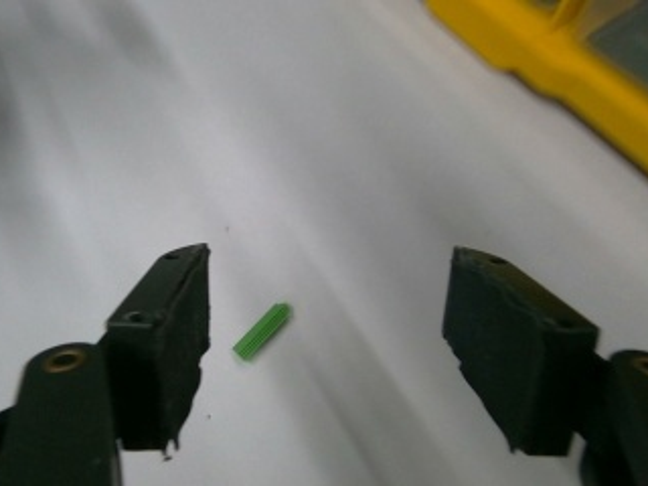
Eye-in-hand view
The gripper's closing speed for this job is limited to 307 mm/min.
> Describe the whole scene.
Two black gripper fingers reach in from the lower left and lower right over a pale, smooth surface with soft shadows. A small ridged green piece lies between them. Part of a yellow frame-like object is visible in the upper right corner.
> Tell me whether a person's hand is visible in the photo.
No, there is no hand in view.
> need distance pixel column 116, row 90 to the peg located at column 262, row 331
Measure in centimeters.
I get 14.9 cm.
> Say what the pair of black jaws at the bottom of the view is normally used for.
Gripping and holding objects
> From the camera, how far is the peg located at column 262, row 331? Measure in centimeters.
I'd estimate 16.1 cm.
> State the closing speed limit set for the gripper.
307 mm/min
